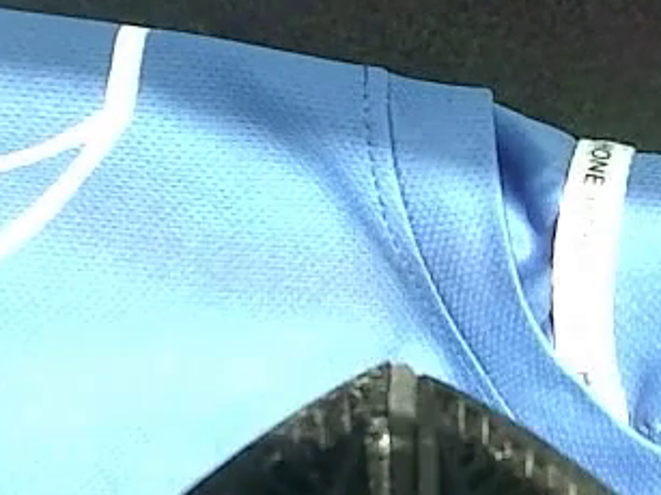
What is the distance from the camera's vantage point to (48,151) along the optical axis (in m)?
0.200

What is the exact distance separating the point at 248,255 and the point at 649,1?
0.326 feet

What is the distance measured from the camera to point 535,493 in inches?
4.10

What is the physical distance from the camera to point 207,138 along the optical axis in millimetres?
195

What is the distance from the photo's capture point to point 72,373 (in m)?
0.203

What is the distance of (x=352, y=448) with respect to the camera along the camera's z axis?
118 mm

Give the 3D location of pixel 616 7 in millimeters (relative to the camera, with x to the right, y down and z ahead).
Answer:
(60, -51, 201)

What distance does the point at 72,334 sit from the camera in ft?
0.664

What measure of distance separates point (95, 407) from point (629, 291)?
4.31 inches

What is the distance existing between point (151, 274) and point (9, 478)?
4.9cm

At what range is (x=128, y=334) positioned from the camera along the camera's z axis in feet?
0.660

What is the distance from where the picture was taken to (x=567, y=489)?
10.4 centimetres

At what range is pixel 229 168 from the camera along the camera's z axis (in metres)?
0.196

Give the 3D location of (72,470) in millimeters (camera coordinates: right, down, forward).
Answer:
(-51, 44, 203)

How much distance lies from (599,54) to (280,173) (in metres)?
0.072

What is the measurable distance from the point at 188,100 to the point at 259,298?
0.041 m

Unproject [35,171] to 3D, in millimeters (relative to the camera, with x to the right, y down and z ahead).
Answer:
(-57, -15, 201)
